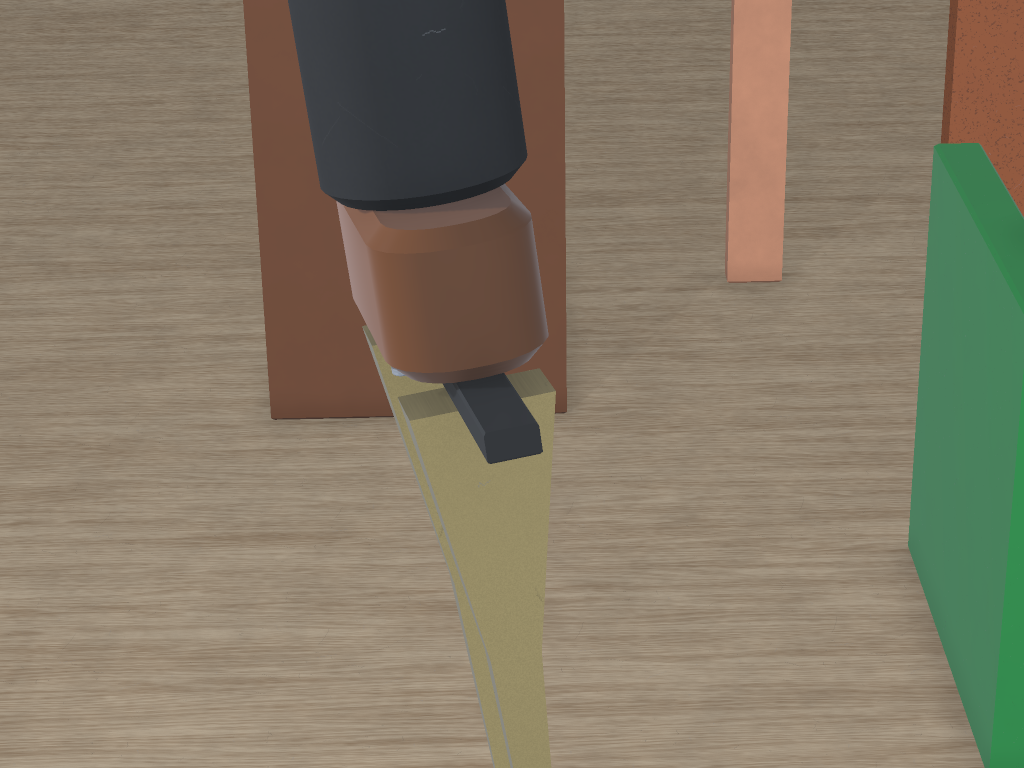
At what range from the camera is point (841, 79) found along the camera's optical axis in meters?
4.343

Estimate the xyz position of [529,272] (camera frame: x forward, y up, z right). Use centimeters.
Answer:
(43.8, 2.1, 0.3)

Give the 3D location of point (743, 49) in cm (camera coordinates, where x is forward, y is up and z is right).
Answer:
(331.6, 47.5, 32.9)

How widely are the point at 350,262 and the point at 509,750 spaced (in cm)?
10.5

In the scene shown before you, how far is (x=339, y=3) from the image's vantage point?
431mm

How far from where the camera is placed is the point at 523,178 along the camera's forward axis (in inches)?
115.68

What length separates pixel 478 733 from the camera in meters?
2.409

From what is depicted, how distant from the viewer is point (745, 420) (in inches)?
120.36

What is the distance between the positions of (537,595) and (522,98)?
246.0 cm

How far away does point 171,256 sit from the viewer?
3605mm

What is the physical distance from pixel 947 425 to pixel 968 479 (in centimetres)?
11.7

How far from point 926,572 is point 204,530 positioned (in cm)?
85.8

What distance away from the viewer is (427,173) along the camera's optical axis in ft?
1.444

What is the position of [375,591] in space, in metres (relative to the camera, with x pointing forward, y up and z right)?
(2.674, -0.238, -0.156)

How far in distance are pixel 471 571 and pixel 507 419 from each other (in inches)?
2.05

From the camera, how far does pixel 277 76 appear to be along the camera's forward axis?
287.6 cm

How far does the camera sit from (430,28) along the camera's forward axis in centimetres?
43.2

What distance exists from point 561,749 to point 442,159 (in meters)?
1.986
